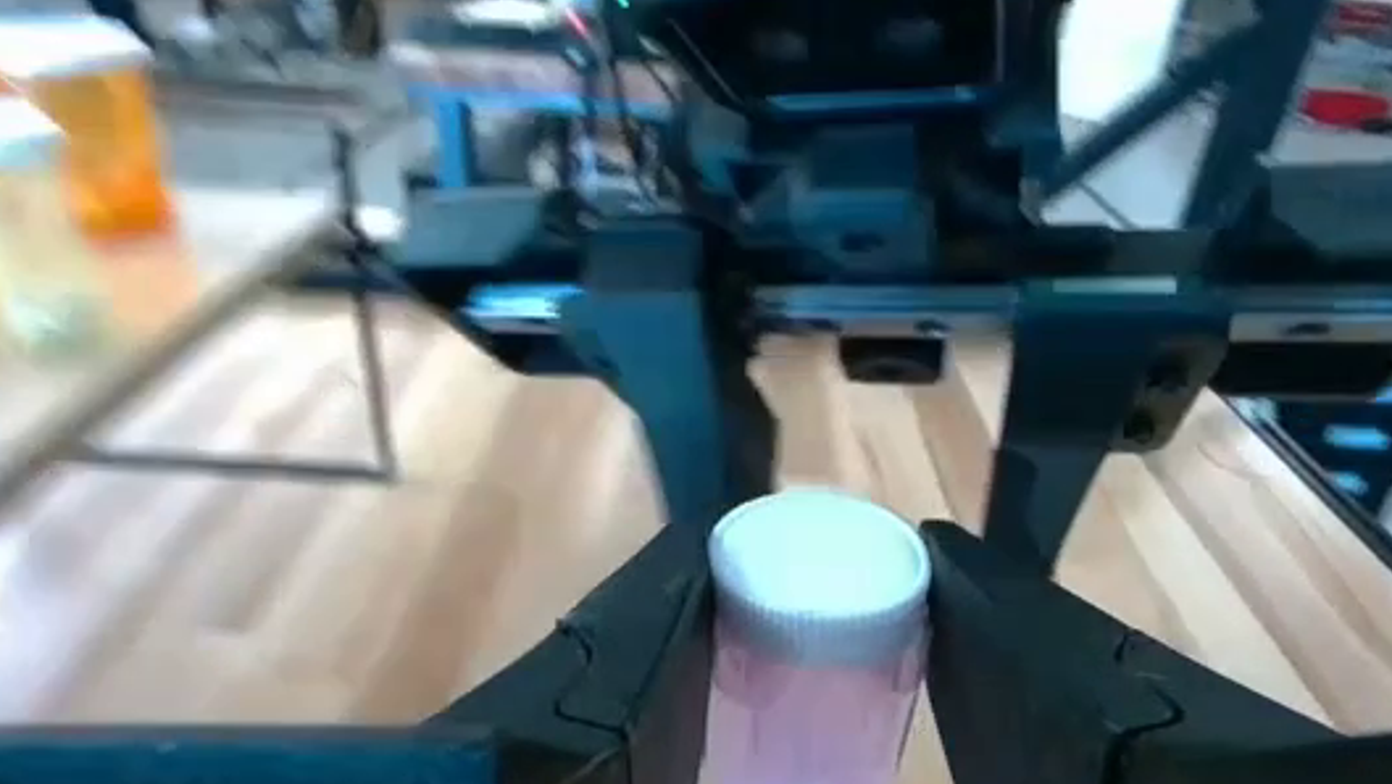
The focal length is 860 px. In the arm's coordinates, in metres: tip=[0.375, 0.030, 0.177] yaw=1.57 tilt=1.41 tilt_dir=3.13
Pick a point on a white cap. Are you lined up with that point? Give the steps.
White cap: at (819, 574)
Going straight down, the gripper lands at: (828, 562)
Error right in the picture ≈ -0.002 m
Error up in the picture ≈ -0.011 m
Picture right, in the arm's axes = (cos(yaw), sin(yaw)) = (cos(1.57), sin(1.57)) = (0.001, 1.000)
Picture up, in the arm's axes = (-sin(yaw), cos(yaw)) = (-1.000, 0.001)
Move = error right · picture right + error up · picture up = -0.002 · (0.001, 1.000) + (-0.011) · (-1.000, 0.001) = (0.011, -0.002) m
New position = tip + move = (0.375, 0.030) + (0.011, -0.002) = (0.386, 0.028) m
Distance to move = √(0.011² + (-0.002)²) = 0.011 m
Lined up (within 0.02 m)? 0.011 < 0.02, so yes
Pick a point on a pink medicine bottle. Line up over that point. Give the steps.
Pink medicine bottle: at (809, 698)
Going straight down, the gripper lands at: (828, 562)
Error right in the picture ≈ -0.002 m
Error up in the picture ≈ -0.018 m
Picture right, in the arm's axes = (cos(yaw), sin(yaw)) = (cos(1.57), sin(1.57)) = (0.001, 1.000)
Picture up, in the arm's axes = (-sin(yaw), cos(yaw)) = (-1.000, 0.001)
Move = error right · picture right + error up · picture up = -0.002 · (0.001, 1.000) + (-0.018) · (-1.000, 0.001) = (0.018, -0.002) m
New position = tip + move = (0.375, 0.030) + (0.018, -0.002) = (0.393, 0.028) m
Distance to move = √(0.018² + (-0.002)²) = 0.018 m
Lined up before the move (within 0.02 m)? 0.018 < 0.02, so yes
